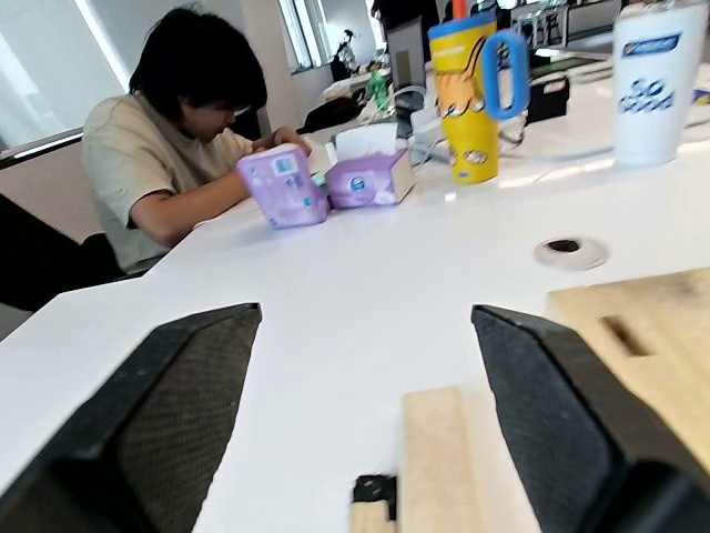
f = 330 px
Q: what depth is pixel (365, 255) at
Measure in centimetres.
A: 41.0 cm
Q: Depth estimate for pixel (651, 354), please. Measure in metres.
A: 0.183 m
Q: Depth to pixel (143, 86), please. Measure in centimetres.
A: 74.6 cm
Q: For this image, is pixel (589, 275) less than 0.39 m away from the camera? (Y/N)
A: Y
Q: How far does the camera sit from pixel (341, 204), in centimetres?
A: 56.2 cm
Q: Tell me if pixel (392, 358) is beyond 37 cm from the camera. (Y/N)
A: N
